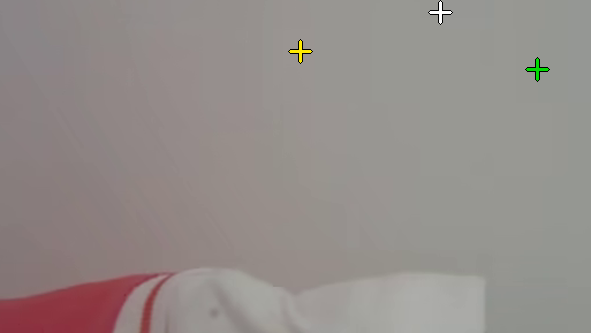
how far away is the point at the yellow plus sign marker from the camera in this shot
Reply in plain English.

26.6 centimetres, roughly.

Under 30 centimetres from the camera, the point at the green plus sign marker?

yes

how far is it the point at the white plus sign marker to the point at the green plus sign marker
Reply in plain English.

That's roughly 4.8 centimetres.

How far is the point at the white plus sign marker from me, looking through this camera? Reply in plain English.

About 24.4 centimetres from the camera.

